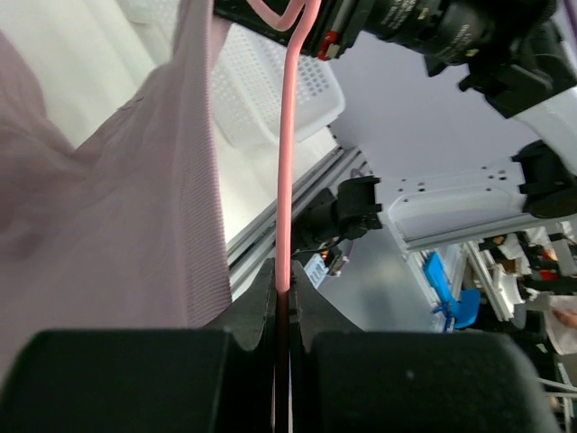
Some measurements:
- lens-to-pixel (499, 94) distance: 0.279 m
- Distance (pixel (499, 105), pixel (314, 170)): 0.438 m
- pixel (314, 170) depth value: 0.711 m
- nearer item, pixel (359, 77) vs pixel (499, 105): pixel (499, 105)
